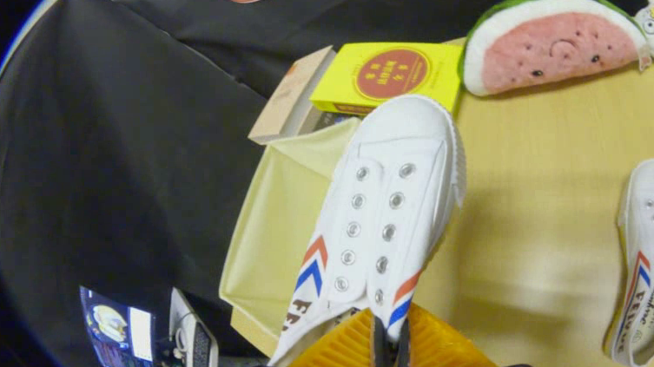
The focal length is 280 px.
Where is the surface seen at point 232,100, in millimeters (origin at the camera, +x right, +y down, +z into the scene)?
(-375, -350, 977)

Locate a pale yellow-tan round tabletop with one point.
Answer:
(581, 149)

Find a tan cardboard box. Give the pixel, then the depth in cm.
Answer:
(290,95), 59.1 cm

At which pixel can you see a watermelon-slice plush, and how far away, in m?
[551,43], 0.222 m

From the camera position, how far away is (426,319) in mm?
108

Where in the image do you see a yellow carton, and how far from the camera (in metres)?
(390, 75), 0.442 metres

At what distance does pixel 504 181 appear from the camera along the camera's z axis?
0.300 metres

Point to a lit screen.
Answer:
[119, 334]

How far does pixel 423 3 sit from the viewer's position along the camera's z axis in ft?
1.587

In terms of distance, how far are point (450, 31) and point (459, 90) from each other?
12.19 inches

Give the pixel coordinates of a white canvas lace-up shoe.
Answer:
(390, 210)

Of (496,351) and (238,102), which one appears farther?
(238,102)

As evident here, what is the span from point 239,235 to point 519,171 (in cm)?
39.6

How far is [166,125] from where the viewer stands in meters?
0.871

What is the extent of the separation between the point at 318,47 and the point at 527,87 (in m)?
0.599

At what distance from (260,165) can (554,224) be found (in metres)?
0.404

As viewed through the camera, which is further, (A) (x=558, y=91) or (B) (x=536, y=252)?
(A) (x=558, y=91)

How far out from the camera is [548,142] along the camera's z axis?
0.891 feet

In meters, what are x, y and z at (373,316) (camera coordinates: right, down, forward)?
(0.018, 0.071, 0.115)

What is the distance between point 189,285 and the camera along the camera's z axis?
0.963m

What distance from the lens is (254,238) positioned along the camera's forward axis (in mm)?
403

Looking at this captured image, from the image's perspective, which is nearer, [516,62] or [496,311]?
[496,311]

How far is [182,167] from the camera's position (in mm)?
928
